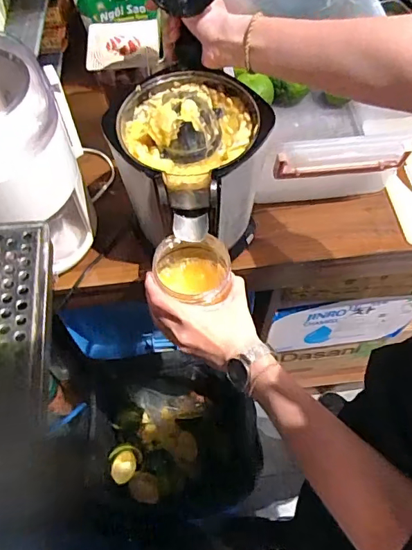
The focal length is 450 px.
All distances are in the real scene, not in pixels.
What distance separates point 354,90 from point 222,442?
80.2 cm

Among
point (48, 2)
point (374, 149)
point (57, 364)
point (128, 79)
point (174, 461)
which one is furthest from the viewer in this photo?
point (57, 364)

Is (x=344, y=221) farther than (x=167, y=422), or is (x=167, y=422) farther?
(x=167, y=422)

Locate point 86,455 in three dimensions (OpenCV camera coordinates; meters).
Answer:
(-0.230, 0.346, 0.861)

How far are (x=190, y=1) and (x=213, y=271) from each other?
0.964 feet

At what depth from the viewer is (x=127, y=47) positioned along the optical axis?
2.085 feet

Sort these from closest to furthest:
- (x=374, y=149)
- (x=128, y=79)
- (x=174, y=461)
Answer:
(x=374, y=149) → (x=128, y=79) → (x=174, y=461)

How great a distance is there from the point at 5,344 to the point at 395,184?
1.881 ft

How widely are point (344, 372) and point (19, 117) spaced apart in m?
1.034

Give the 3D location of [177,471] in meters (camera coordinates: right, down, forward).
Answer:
(-0.061, 0.416, 0.954)

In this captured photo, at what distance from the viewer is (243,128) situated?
0.498 metres

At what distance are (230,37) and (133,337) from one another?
644 millimetres

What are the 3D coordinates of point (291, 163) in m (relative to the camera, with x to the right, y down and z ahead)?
(0.108, -0.141, 0.578)

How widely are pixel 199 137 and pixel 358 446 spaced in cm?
32.6

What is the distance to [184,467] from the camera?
95.9 centimetres

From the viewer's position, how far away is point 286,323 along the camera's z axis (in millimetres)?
938

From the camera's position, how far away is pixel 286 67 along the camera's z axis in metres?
0.434

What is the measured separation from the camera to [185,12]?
1.526 feet

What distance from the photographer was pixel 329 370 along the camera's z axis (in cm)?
123.9

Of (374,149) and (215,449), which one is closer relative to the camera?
(374,149)

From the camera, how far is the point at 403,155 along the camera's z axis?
577 millimetres

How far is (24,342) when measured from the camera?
34.8 cm

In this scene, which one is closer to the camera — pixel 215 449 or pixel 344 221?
pixel 344 221
